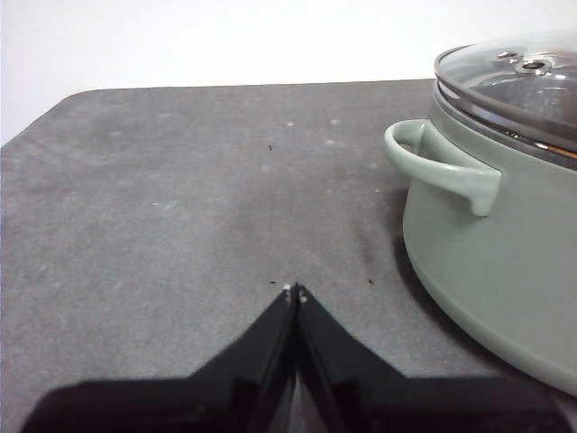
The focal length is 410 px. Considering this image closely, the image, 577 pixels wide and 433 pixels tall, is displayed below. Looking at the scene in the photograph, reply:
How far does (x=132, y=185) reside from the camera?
43.2cm

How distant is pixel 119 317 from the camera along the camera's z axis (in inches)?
10.90

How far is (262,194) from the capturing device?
1.347ft

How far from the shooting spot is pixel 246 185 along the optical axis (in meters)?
0.43

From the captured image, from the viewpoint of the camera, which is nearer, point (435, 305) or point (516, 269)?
point (516, 269)

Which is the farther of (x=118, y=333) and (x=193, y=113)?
(x=193, y=113)

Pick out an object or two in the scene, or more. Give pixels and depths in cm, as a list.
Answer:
- pot [496,244]: 20.0 cm

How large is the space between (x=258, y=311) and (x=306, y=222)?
0.11 metres

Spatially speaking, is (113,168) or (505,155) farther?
(113,168)

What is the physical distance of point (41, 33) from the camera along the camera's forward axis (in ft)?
2.21

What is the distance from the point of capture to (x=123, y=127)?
1.875ft

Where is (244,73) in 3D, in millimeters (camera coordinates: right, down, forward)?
(-91, -258, 737)

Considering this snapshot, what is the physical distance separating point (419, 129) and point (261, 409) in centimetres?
20.7

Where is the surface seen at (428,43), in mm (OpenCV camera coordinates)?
(238, -309, 734)

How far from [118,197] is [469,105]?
33.8 cm

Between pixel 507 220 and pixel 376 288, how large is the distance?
0.401 ft

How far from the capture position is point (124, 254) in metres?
0.33

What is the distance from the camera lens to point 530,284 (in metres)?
0.19
